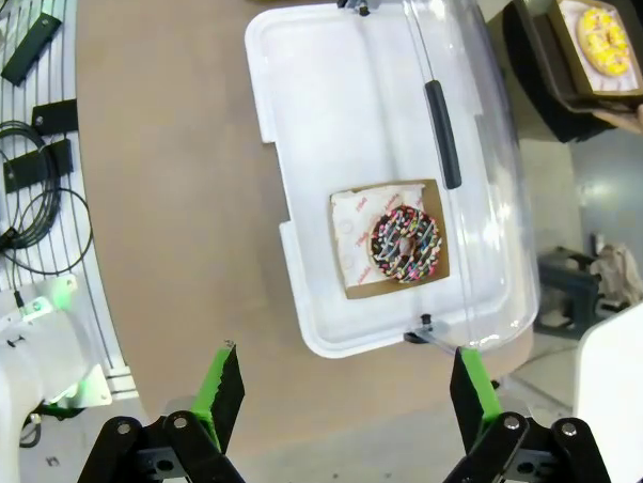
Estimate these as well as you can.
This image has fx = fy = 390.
Question: how far away is the sprinkled donut at (405,246) from the spot at (146,406)
(Unit: centimeters) Digits only.
Answer: 41.0

Question: depth from camera for the sprinkled donut at (405,246)
(Unit: centimeters) Digits only.
Answer: 47.3

Question: Distance of the spot at (173,205) from the lens (centimeters)? Digits only.
Answer: 46.0

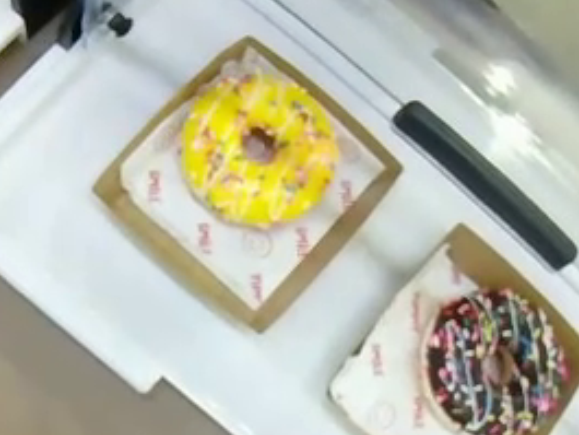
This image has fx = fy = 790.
Question: how far away is the spot at (448,300) from the spot at (219,99)
(Unit: centimeters) Digits only.
Answer: 18.7

Question: depth from camera for the spot at (296,250)
(Unit: centimeters) Digits only.
Answer: 48.9

Question: Distance of the yellow sprinkled donut at (256,149) from the lens (centimeters)? Digits only.
Answer: 48.0

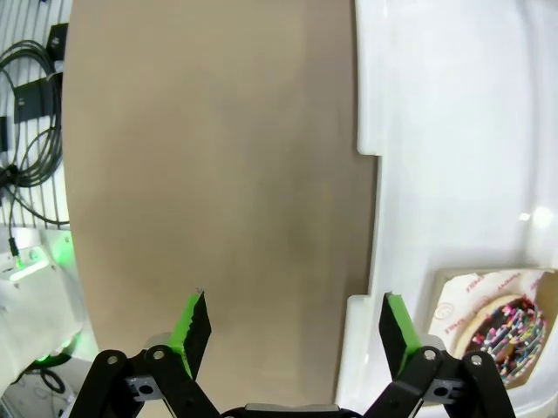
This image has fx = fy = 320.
Question: how far away is the spot at (529,333) from the sprinkled chocolate donut at (510,335)
(Unit: centimeters) Digits only.
Answer: 2.5

Question: depth from camera for the sprinkled chocolate donut at (510,335)
(Unit: centimeters) Digits only.
Answer: 20.0

Question: Distance of the spot at (153,293) from the lens (centimeters)? Digits only.
Answer: 25.0

